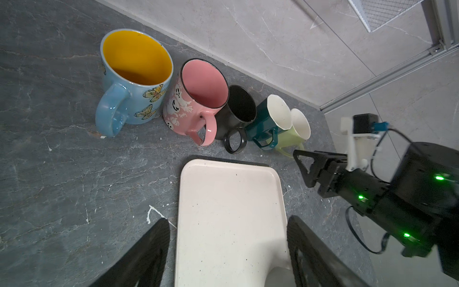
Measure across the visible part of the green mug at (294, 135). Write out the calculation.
Real size ≈ 13.2 cm
Endpoints: (284, 155), (305, 116)
Size in the image = √((305 - 284)² + (155 - 116)²) = 44 px
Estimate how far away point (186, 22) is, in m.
0.412
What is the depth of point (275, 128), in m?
0.349
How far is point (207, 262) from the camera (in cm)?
27.5
